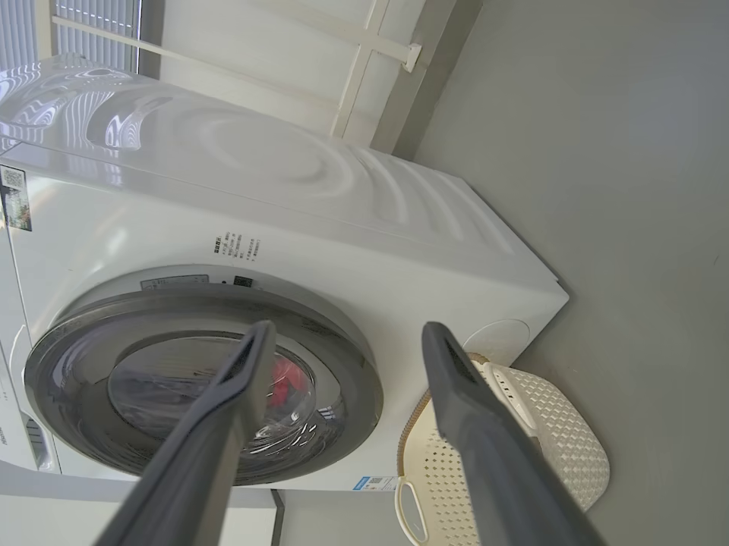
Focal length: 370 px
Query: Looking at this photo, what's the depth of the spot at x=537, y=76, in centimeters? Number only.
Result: 78.1
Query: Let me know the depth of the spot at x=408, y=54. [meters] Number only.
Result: 1.237
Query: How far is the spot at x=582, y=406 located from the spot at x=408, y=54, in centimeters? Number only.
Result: 113.8
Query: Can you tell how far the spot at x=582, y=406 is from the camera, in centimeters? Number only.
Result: 52.9
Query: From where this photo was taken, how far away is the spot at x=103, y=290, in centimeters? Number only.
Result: 40.7
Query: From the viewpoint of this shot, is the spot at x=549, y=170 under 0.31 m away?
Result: nope
